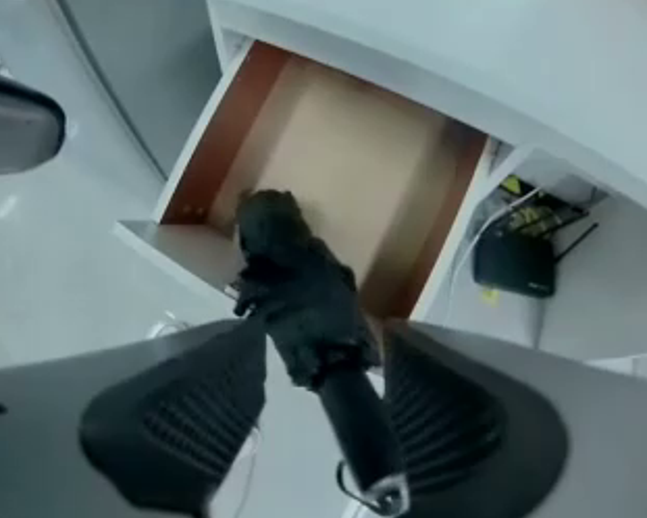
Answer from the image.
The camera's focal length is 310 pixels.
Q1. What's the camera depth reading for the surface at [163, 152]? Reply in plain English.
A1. I'd say 72.6cm.

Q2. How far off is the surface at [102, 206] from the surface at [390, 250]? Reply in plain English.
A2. That's roughly 88.3cm.

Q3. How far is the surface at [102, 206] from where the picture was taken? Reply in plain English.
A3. It's roughly 84.3cm from the lens.

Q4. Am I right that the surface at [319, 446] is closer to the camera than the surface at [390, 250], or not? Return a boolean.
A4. False

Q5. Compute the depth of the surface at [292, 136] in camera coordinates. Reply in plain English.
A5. The camera is 38.8cm from the surface at [292, 136].

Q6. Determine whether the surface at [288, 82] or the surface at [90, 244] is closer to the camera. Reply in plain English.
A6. Going with the surface at [288, 82].

